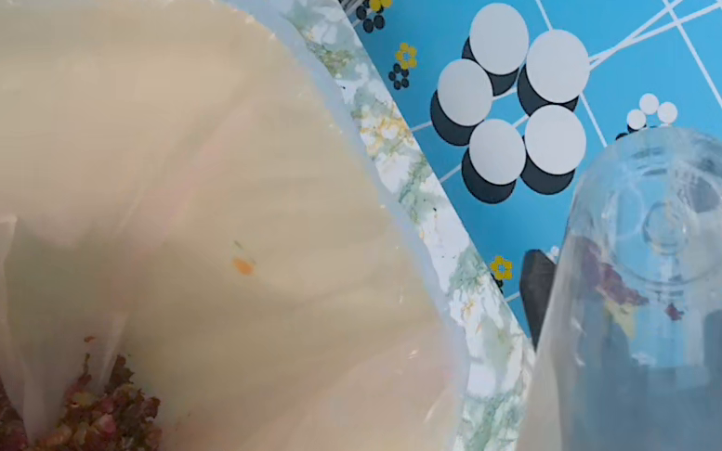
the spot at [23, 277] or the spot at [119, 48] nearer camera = spot at [119, 48]
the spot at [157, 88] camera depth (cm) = 29
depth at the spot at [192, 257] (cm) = 36
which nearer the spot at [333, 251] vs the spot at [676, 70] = spot at [333, 251]
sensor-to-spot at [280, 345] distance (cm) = 35
